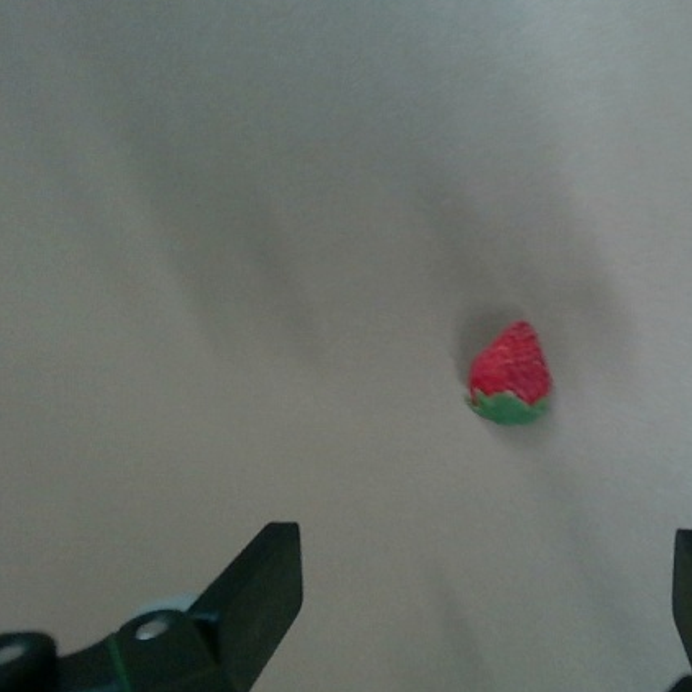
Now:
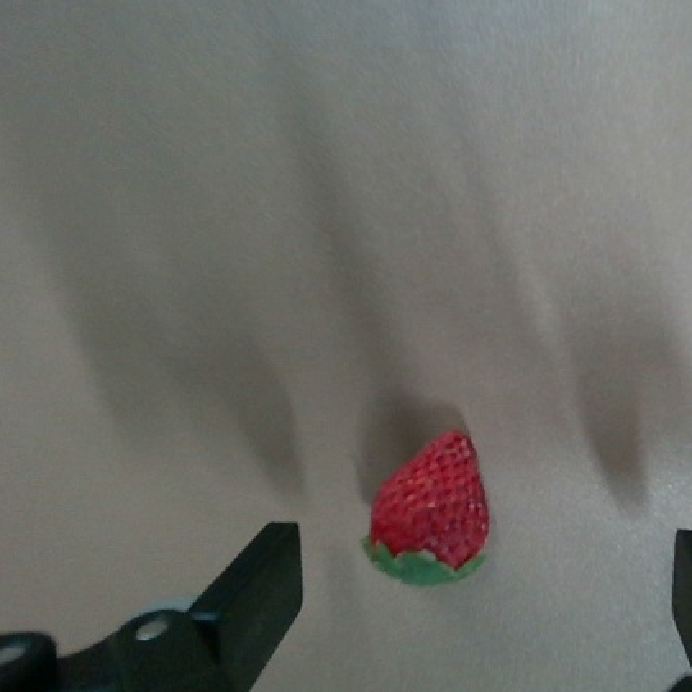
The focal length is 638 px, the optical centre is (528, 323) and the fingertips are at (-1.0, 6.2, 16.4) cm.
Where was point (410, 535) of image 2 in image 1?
[497, 381]
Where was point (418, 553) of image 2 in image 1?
[504, 393]
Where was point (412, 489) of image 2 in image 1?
[495, 353]
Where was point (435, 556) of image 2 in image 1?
[515, 394]
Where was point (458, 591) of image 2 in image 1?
[530, 438]
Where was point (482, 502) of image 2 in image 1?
[543, 364]
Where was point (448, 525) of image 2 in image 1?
[522, 375]
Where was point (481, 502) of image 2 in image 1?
[542, 363]
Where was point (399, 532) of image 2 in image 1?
[489, 380]
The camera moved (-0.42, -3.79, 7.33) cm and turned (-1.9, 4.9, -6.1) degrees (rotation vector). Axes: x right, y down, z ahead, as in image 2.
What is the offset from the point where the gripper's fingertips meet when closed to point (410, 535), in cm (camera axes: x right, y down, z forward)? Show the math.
In image 1: (497, 381)
Lens distortion: small
Corrected for the turn = (497, 381) rotated by (1.9, -4.9, 6.1) degrees = (437, 354)
Shift in y = 354 - 535 = -181 px
Pixels from centre = 354 - 323 = 31 px
Depth = (focal length · move down - pixels from centre · move ahead) / shift = (638 · (-3.79) - 31 · 7.33) / (-181) = (-2418.02 - 227.23) / (-181) = -2645.25 / (-181) = 14.6 cm
Right of the camera = (x - centre x) · depth / focal length = (410 - 528) · 14.6 / 638 = -2.7 cm
Down from the camera = (y - centre y) · depth / focal length = (535 - 323) · 14.6 / 638 = 4.9 cm
From the fingertips = (right, down, depth) - fingertips = (-2.7, 4.9, 14.6) - (-1.0, 6.2, 16.4) = (-1.7, -1.3, -1.8) cm
If I closed now, would that point be between the fingertips? maybe
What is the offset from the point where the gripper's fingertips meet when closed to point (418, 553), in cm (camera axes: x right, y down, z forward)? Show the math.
In image 1: (504, 393)
Lens distortion: small
Corrected for the turn = (504, 393) rotated by (1.9, -4.9, 6.1) degrees = (443, 366)
Shift in y = 366 - 553 = -187 px
Pixels from centre = 366 - 323 = 43 px
Depth = (focal length · move down - pixels from centre · move ahead) / shift = (638 · (-3.79) - 43 · 7.33) / (-187) = (-2418.02 - 315.19) / (-187) = -2733.21 / (-187) = 14.6 cm
Right of the camera = (x - centre x) · depth / focal length = (418 - 528) · 14.6 / 638 = -2.5 cm
Down from the camera = (y - centre y) · depth / focal length = (553 - 323) · 14.6 / 638 = 5.3 cm
From the fingertips = (right, down, depth) - fingertips = (-2.5, 5.3, 14.6) - (-1.0, 6.2, 16.4) = (-1.5, -0.9, -1.8) cm
If I closed now, would that point be between the fingertips? maybe
